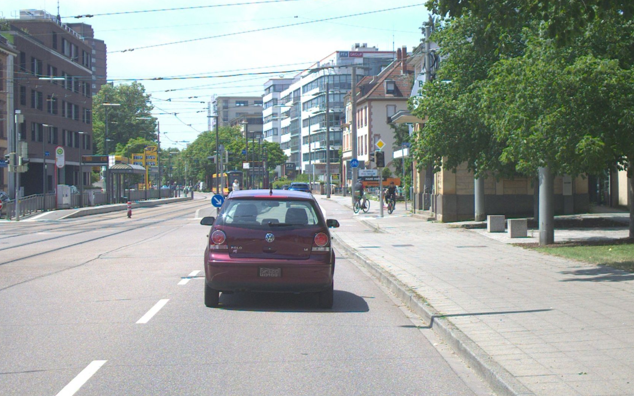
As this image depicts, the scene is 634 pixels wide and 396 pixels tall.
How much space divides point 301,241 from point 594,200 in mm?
35256

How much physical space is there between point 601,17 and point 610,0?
36 centimetres

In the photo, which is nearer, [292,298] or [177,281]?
[292,298]

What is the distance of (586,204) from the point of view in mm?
48836

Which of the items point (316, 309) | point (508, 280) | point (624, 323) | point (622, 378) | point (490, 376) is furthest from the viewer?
point (508, 280)

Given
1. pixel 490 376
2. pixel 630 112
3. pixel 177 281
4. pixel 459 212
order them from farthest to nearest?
pixel 459 212, pixel 630 112, pixel 177 281, pixel 490 376

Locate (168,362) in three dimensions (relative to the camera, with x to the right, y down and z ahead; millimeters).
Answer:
(-1275, 1408, 11158)

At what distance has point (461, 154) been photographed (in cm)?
4308

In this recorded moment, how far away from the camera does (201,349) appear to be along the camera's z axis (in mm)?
12129

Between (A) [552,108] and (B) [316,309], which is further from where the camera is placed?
(A) [552,108]

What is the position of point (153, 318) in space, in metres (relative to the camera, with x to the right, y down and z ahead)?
(-1.86, 1.37, 14.76)

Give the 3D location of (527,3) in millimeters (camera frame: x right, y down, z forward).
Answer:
(3077, -2829, 19055)

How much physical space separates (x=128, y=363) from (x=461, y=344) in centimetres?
319

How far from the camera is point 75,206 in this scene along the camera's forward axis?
7444 centimetres

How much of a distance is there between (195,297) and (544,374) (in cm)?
851

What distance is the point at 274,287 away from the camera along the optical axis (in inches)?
598

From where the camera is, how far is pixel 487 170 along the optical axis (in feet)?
137

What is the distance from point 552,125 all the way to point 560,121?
1.24 feet

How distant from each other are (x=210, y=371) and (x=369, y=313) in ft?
18.0

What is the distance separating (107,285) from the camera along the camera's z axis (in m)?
20.1

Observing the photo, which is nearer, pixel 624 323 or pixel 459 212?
pixel 624 323

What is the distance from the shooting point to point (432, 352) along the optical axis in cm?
1209

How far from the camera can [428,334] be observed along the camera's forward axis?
13.7m
